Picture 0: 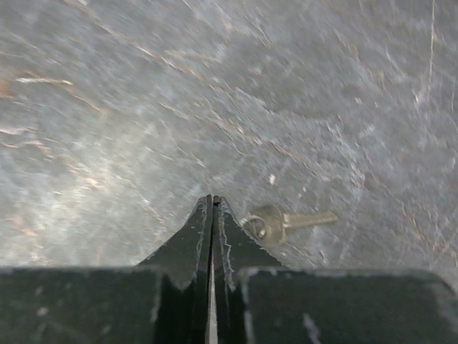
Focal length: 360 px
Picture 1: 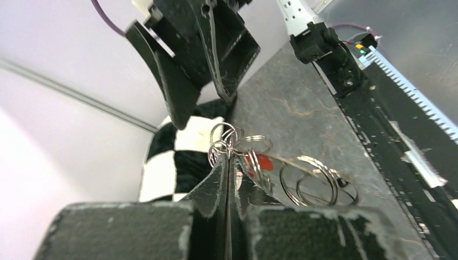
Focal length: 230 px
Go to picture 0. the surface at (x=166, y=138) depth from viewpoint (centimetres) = 22
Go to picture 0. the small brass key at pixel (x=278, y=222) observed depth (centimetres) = 21
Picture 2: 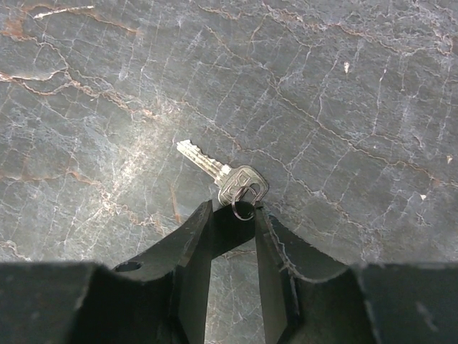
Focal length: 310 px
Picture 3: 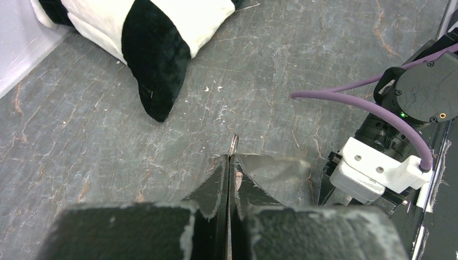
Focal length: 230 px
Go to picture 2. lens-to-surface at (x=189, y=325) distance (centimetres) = 8
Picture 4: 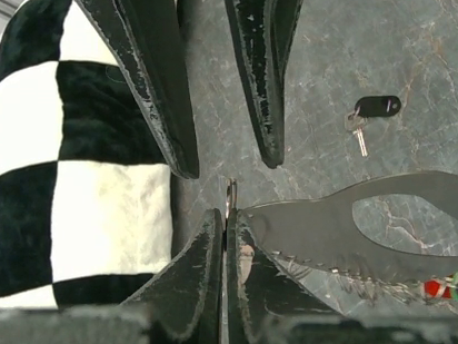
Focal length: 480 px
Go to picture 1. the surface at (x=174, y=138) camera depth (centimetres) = 77
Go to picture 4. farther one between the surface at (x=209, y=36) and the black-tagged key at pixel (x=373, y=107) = surface at (x=209, y=36)
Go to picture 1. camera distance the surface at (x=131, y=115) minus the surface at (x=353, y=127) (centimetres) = 55
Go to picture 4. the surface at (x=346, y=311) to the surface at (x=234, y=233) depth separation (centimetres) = 32
